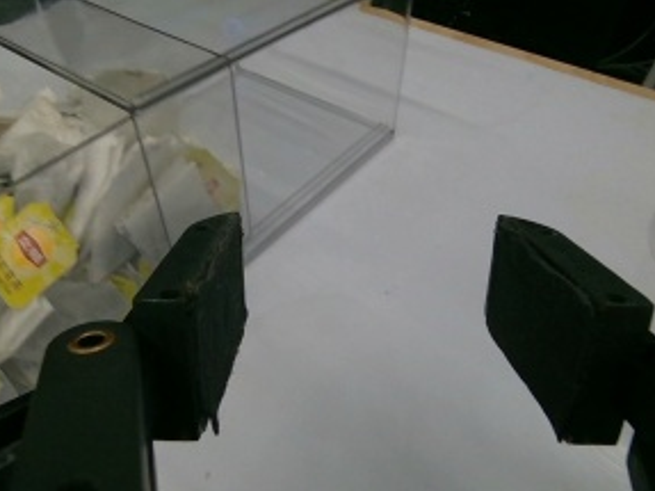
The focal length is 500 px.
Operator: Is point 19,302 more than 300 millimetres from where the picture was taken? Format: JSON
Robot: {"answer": false}
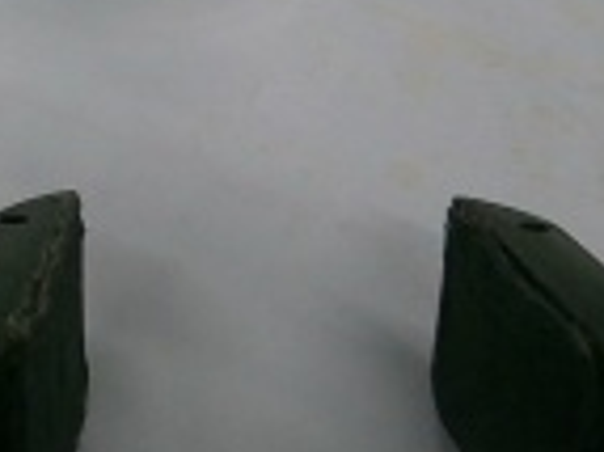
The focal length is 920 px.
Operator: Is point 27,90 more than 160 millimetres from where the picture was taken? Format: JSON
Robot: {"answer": false}
